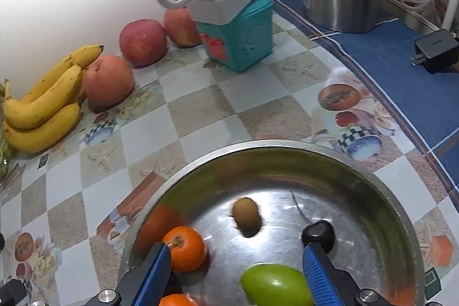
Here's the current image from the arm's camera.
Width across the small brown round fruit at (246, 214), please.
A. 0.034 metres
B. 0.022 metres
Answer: B
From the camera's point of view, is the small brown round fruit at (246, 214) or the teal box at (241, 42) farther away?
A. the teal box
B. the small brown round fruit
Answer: A
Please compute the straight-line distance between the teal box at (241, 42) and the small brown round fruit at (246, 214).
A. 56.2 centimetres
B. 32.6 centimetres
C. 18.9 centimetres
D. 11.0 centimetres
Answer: C
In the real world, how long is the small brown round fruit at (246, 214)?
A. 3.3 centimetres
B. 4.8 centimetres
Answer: A
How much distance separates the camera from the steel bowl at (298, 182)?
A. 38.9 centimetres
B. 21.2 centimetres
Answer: B
